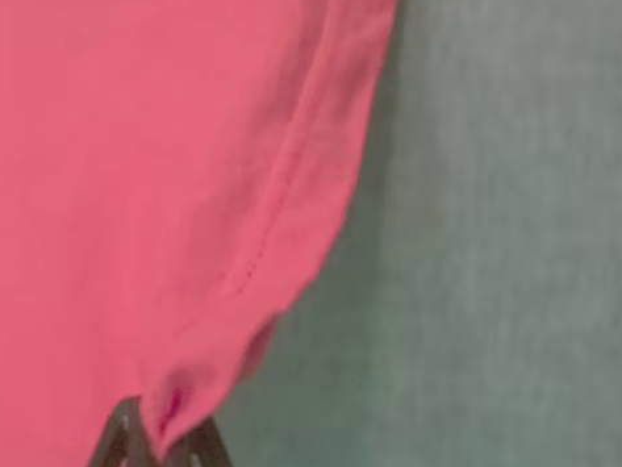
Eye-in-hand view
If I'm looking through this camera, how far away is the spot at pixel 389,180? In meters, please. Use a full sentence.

The depth of the spot at pixel 389,180 is 0.200 m.

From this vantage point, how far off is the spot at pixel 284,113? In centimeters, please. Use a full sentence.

The distance from the camera to the spot at pixel 284,113 is 19.1 cm.

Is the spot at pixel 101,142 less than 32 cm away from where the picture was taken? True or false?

True.

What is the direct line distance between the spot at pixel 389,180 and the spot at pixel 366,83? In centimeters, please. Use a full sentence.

The spot at pixel 389,180 and the spot at pixel 366,83 sit about 2.8 cm from each other.

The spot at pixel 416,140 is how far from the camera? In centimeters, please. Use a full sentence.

The spot at pixel 416,140 appears at a camera distance of 20.2 cm.

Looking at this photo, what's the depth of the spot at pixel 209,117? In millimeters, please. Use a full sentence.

In camera coordinates, the spot at pixel 209,117 has a depth of 195 mm.

